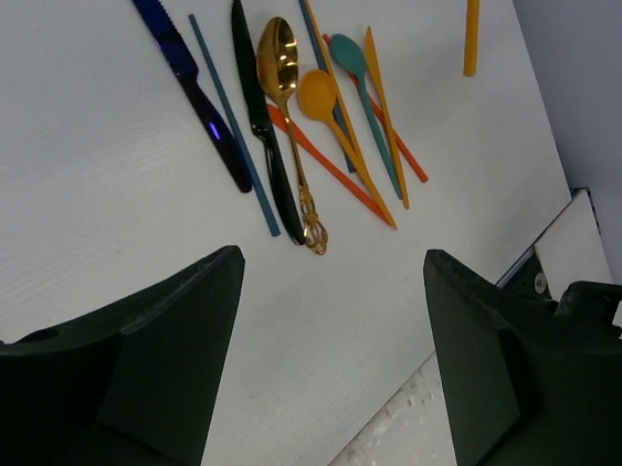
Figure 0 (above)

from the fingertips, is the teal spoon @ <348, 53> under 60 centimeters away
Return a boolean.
true
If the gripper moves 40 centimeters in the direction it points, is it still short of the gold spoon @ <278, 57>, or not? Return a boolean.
false
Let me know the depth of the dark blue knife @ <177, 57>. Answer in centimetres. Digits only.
31.9
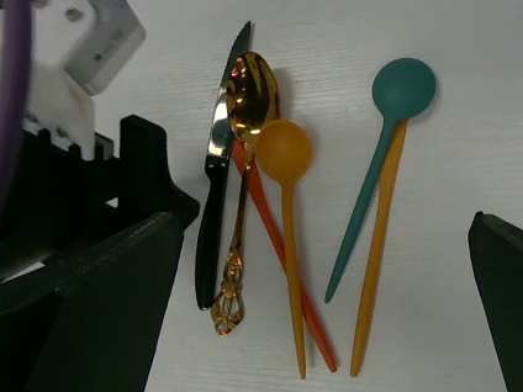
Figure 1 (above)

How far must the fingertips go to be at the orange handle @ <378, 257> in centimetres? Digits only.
18.4
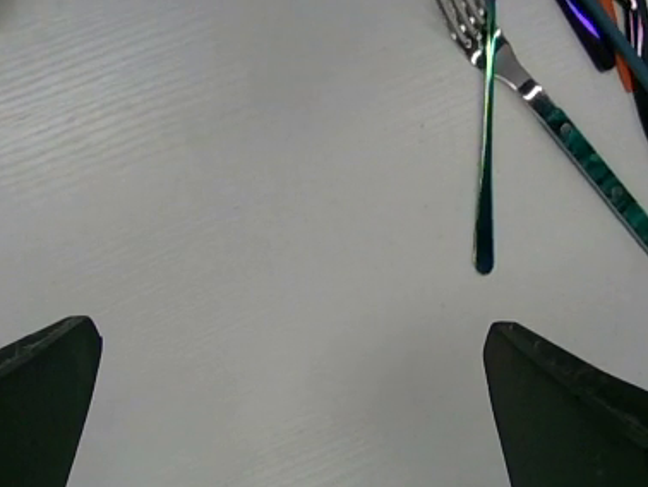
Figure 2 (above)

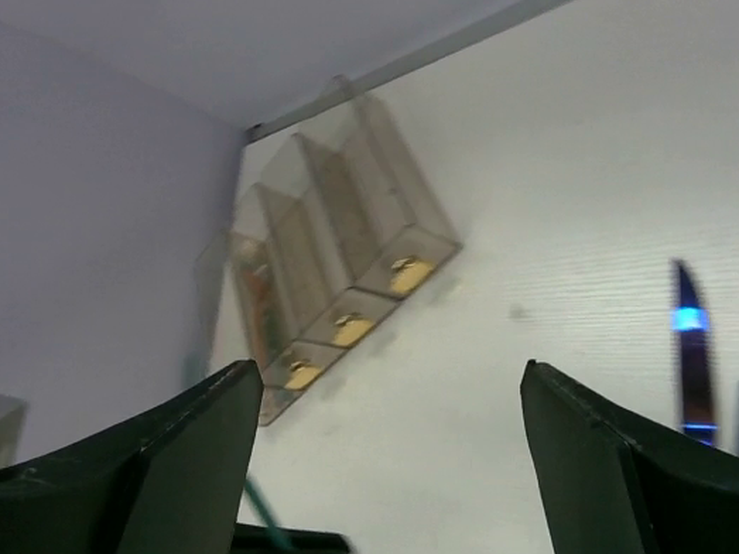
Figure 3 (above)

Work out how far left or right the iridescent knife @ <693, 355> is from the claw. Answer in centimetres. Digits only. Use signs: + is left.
-18.0
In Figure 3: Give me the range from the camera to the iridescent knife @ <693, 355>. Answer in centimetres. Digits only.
32.7
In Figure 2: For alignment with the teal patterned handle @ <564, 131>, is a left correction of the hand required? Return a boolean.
false
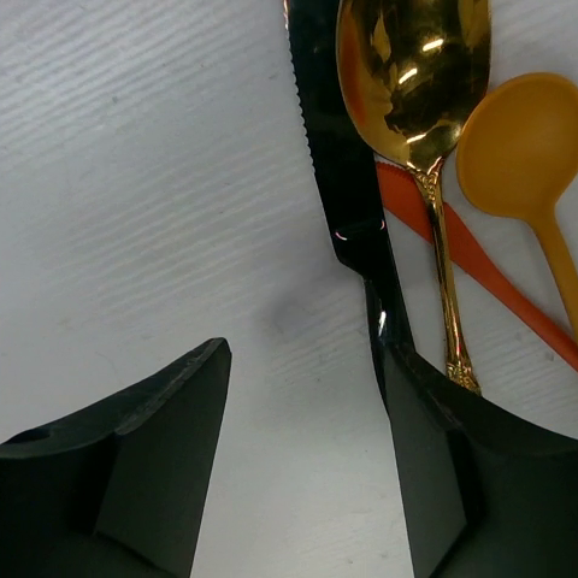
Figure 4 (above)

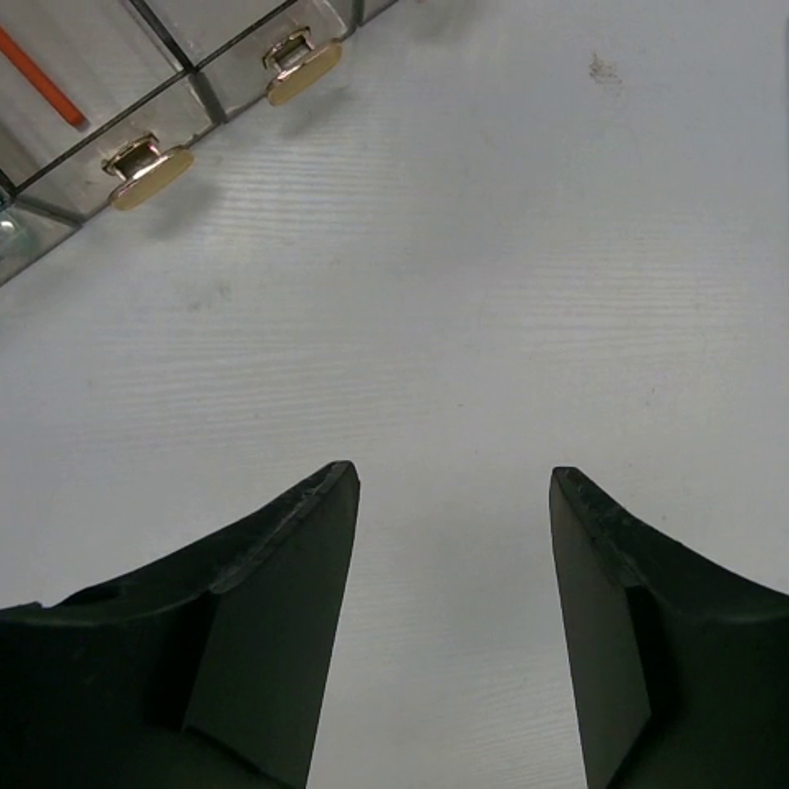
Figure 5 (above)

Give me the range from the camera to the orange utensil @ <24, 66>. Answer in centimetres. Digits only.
27.6
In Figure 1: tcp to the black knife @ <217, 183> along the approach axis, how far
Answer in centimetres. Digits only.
13.9
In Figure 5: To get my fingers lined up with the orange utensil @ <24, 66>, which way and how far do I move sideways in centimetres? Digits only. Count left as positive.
+19.3
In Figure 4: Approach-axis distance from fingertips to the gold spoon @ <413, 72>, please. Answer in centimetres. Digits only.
4.0
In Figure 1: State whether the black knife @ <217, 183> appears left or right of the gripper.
left
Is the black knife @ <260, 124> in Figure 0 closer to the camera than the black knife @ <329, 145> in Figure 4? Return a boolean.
false
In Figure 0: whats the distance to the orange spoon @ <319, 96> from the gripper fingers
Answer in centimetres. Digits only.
26.4
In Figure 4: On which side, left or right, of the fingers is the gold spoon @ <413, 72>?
right
